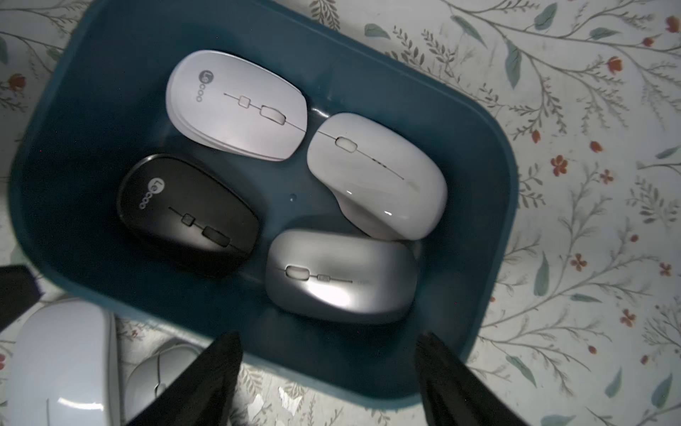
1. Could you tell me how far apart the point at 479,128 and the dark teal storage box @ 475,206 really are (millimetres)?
46 mm
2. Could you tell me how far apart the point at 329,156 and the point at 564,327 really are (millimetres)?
241 mm
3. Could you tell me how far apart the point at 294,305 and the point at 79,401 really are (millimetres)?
144 mm
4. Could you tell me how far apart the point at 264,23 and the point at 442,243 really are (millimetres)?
176 mm
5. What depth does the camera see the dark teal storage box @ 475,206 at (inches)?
6.1 in
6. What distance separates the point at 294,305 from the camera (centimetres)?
16.6 cm
